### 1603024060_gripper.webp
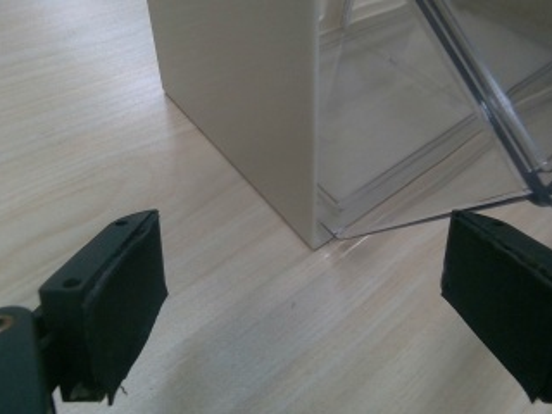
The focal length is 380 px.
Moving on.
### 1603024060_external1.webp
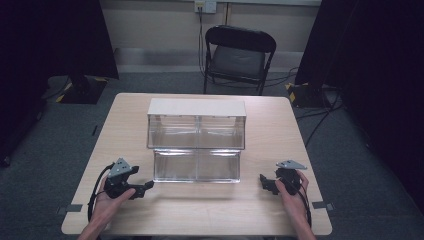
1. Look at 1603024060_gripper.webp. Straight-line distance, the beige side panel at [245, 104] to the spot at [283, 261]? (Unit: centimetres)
6.4
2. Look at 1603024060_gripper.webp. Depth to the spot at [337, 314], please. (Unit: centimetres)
14.1
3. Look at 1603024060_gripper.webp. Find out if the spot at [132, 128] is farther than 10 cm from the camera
yes
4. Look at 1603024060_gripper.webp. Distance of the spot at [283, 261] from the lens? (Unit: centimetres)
15.2
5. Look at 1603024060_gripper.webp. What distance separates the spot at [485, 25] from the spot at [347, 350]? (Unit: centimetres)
27.8
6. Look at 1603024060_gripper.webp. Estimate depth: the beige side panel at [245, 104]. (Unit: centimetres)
14.2
